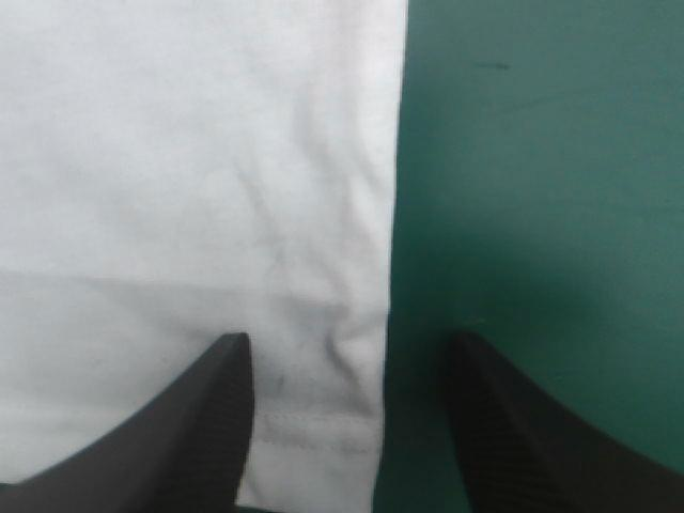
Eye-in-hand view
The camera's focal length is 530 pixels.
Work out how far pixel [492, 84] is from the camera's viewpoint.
4.1in
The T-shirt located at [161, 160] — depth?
4.4in
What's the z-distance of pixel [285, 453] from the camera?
5.0in
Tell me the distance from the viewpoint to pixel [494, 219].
4.3in
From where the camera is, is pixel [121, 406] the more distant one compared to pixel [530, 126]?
Yes
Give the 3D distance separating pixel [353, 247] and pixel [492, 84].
1.7in
